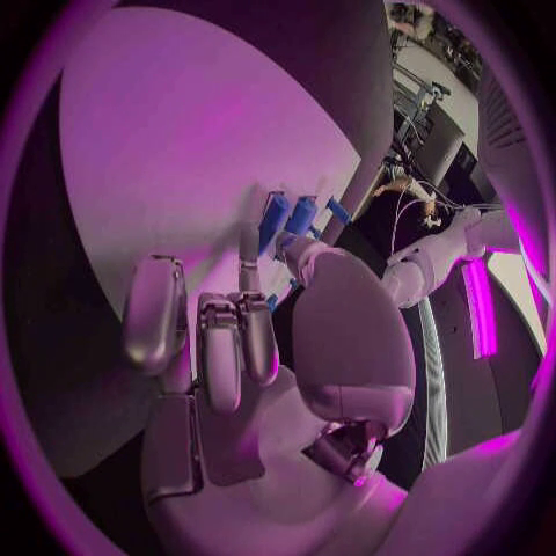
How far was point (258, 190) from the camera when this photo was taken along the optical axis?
4.61 inches

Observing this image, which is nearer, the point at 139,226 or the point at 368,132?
the point at 139,226

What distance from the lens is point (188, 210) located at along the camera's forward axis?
0.081 metres

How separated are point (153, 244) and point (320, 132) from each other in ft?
0.525

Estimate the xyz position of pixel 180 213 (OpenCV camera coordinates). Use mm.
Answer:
(-54, -30, 78)

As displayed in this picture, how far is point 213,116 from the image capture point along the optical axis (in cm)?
5.9

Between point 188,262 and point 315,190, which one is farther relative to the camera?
point 315,190

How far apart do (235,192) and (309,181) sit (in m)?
0.102

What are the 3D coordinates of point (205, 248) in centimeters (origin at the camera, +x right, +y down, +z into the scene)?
(-5.1, -1.8, 11.1)

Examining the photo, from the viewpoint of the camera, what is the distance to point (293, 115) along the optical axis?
3.59 inches

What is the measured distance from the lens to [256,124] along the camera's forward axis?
0.257 ft

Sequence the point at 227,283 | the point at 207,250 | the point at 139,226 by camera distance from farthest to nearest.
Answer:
the point at 227,283 > the point at 207,250 > the point at 139,226

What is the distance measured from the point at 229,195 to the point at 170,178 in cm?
4.3

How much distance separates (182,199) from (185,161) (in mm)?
18

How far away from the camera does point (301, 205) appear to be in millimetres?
135

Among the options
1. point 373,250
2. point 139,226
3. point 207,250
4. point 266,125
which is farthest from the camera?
point 373,250

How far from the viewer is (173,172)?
61 mm

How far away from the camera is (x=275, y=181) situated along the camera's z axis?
0.124 meters

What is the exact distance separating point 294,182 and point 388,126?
0.421 meters

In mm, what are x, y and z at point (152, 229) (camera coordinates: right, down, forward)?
(-67, -21, 69)

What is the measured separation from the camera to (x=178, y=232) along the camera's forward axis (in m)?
0.084

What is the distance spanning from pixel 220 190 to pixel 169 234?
0.127ft

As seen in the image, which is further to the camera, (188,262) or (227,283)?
(227,283)
